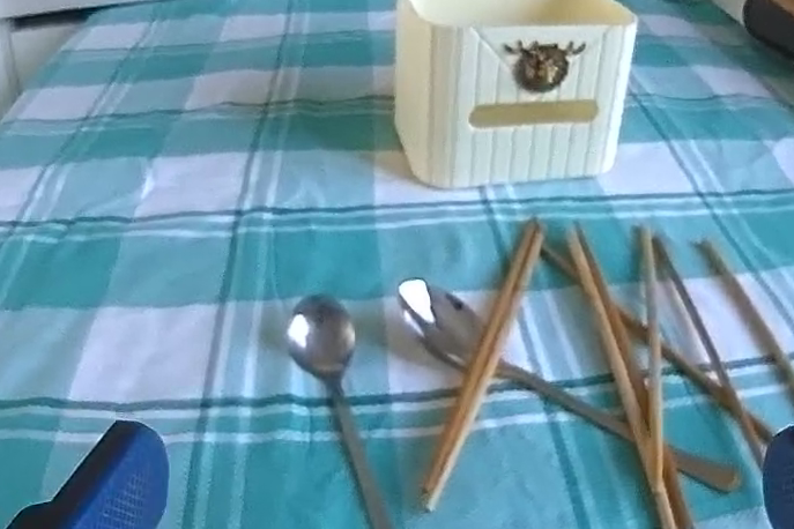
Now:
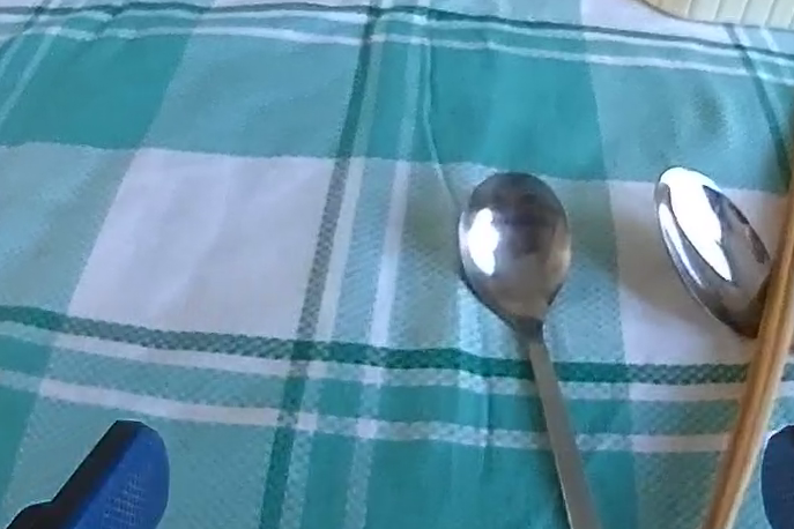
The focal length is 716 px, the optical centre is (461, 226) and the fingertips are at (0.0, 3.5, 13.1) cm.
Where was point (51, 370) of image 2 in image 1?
[61, 428]
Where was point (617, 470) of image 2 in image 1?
[385, 446]
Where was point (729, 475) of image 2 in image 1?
[444, 444]
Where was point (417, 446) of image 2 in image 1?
[270, 443]
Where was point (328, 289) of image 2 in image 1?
[218, 372]
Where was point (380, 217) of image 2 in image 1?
[246, 332]
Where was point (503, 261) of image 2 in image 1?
[311, 343]
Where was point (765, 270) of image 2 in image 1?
[478, 335]
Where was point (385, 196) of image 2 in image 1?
[248, 321]
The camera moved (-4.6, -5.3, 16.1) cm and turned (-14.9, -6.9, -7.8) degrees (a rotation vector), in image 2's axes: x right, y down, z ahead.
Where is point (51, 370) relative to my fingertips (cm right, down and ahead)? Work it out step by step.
Same point in image 1: (61, 428)
Lens distortion: too large to triangulate
Depth ~ 18.8 cm
Right of the camera ~ -12.4 cm
Down from the camera ~ 4.4 cm
Offset = (right, down, depth) - fingertips = (-12.4, 4.4, 18.8) - (0.0, 3.5, 13.1) = (-12.4, 0.9, 5.7) cm
Would the fingertips close on that exact spot? no
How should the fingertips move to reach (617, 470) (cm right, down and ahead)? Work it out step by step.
Same point in image 1: (385, 446)
Lens distortion: significant, but it mostly cancels in the depth
Without the rotation = (385, 446) rotated by (14.9, 6.9, 7.8) degrees = (458, 247)
Shift in y = 247 - 470 = -223 px
Pixels from centre = 247 - 226 = 21 px
Depth = (focal length * move down - pixels from centre * move ahead) / shift = (716 * (-5.3) - 21 * 16.1) / (-223) = (-3794.8 - 338.1) / (-223) = -4132.9 / (-223) = 18.5 cm
Right of the camera ~ 4.3 cm
Down from the camera ~ 6.7 cm
Offset = (right, down, depth) - fingertips = (4.3, 6.7, 18.5) - (0.0, 3.5, 13.1) = (4.3, 3.2, 5.4) cm
Would the fingertips close on that exact spot? no
